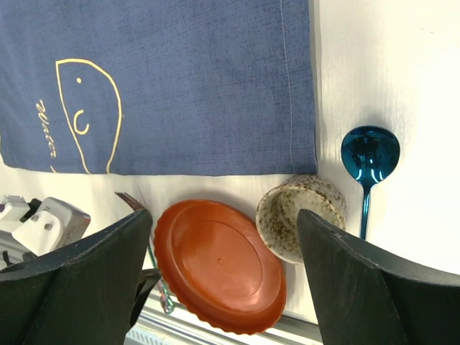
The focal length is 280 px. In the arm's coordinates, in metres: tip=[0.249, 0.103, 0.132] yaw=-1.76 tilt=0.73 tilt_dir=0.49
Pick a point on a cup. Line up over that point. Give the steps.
Cup: pixel (281, 221)
Spot straight below the gripper: (289, 162)
Error right in the picture ≈ -0.004 m
Error up in the picture ≈ -0.059 m
Picture right, in the arm's axes = (cos(yaw), sin(yaw)) = (cos(-1.76), sin(-1.76)) = (-0.188, -0.982)
Picture up, in the arm's axes = (-sin(yaw), cos(yaw)) = (0.982, -0.188)
Move = error right * picture right + error up * picture up = -0.004 * (-0.188, -0.982) + (-0.059) * (0.982, -0.188) = (-0.057, 0.015) m
Target = tip + move = (0.249, 0.103) + (-0.057, 0.015) = (0.192, 0.118) m
Distance to move = sqrt((-0.057)^2 + 0.015^2) = 0.059 m
Lined up before moving (within 0.02 m)? 0.059 >= 0.02, so no
